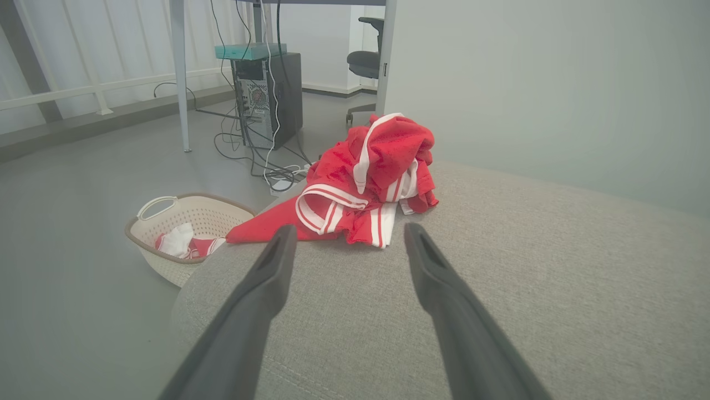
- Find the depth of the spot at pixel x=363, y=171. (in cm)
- Approximately 29 centimeters
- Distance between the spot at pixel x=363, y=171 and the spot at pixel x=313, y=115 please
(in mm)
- Approximately 2265 millimeters
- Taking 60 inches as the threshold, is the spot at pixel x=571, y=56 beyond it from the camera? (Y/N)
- N
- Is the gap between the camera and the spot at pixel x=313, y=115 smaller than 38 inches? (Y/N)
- N
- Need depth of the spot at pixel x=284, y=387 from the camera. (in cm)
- Approximately 21 centimeters
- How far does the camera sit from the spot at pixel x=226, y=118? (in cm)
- Approximately 212 centimeters
